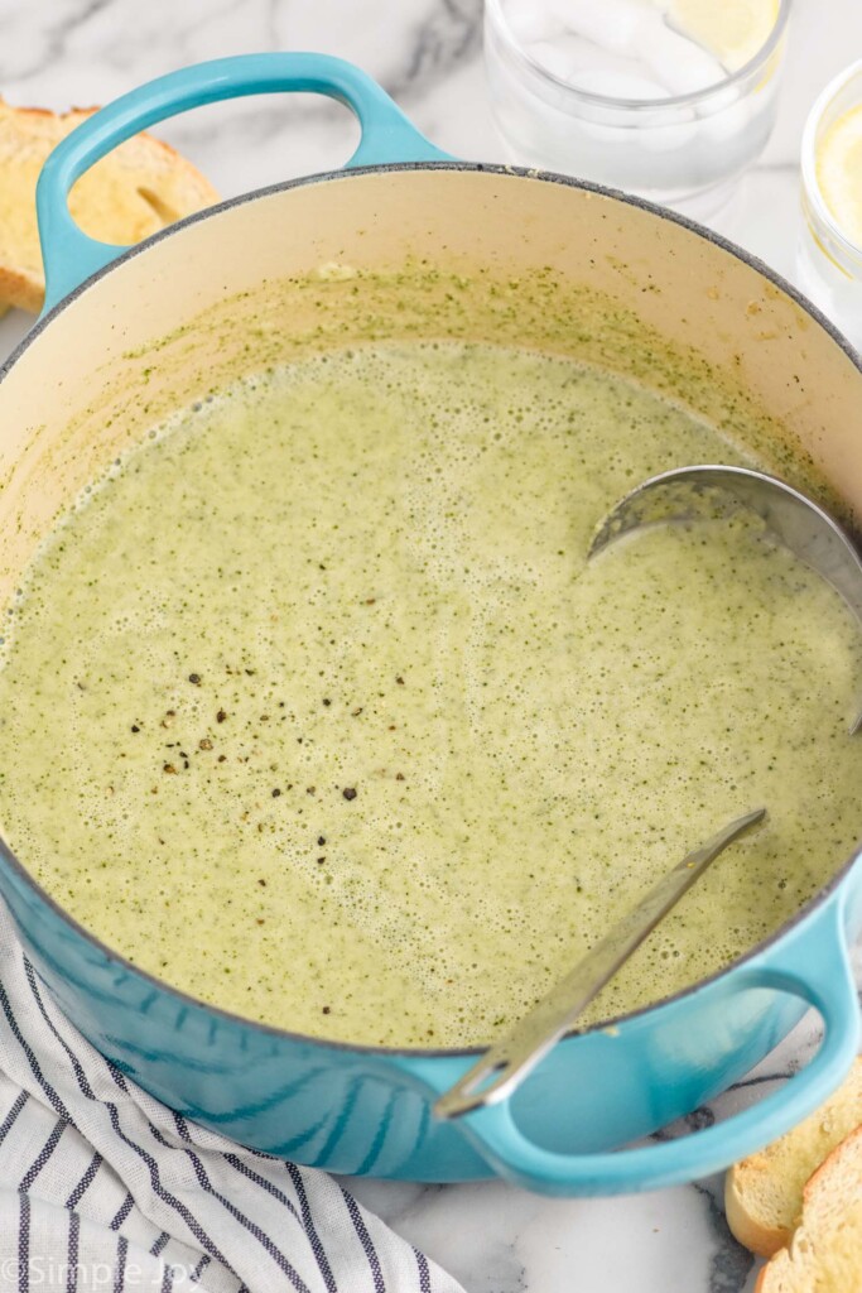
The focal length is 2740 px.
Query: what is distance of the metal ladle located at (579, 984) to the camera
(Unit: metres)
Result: Approximately 0.775 m.
